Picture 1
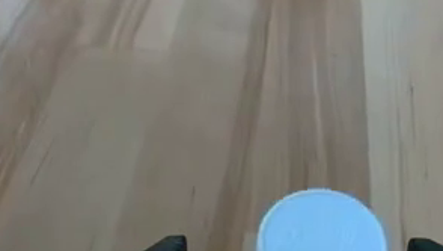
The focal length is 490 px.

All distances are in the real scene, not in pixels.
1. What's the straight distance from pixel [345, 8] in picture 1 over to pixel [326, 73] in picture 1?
A string stretched from pixel [345, 8] in picture 1 to pixel [326, 73] in picture 1 would measure 4.8 centimetres.
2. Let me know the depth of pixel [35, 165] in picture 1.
Relative to the camera, pixel [35, 165] in picture 1 sits at a depth of 19.1 centimetres.
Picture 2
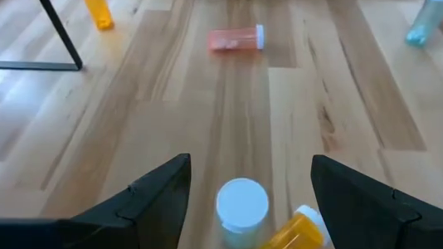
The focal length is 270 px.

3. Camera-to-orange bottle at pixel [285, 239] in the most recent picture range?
The orange bottle at pixel [285, 239] in the most recent picture sits 17.0 centimetres from the camera.
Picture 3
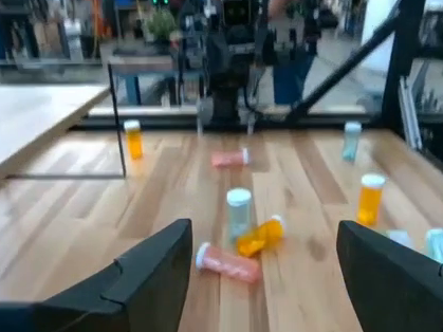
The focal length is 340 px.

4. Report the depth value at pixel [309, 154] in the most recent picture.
The depth at pixel [309, 154] in the most recent picture is 63.4 centimetres.
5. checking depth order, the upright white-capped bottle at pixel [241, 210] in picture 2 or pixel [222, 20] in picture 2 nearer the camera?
Looking at the upright white-capped bottle at pixel [241, 210] in picture 2 and pixel [222, 20] in picture 2, the camera sits closer to the upright white-capped bottle at pixel [241, 210] in picture 2.
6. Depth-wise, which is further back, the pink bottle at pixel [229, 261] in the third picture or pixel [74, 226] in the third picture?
Comparing pixel [74, 226] in the third picture and the pink bottle at pixel [229, 261] in the third picture, the more distant object is pixel [74, 226] in the third picture.
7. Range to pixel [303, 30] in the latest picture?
Pixel [303, 30] in the latest picture sits 54.0 centimetres from the camera.
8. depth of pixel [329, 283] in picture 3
The distance between the lens and pixel [329, 283] in picture 3 is 34.0 centimetres.
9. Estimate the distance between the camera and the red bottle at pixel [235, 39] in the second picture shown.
Along the camera's viewing axis, the red bottle at pixel [235, 39] in the second picture shown is 30.8 centimetres out.
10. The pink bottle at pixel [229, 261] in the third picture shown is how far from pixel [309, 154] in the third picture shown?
A string stretched from pixel [309, 154] in the third picture shown to the pink bottle at pixel [229, 261] in the third picture shown would measure 34.3 centimetres.
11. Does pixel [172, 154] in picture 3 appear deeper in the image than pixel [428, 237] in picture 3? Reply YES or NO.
YES.
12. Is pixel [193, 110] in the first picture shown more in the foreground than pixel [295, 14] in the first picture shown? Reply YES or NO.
YES.
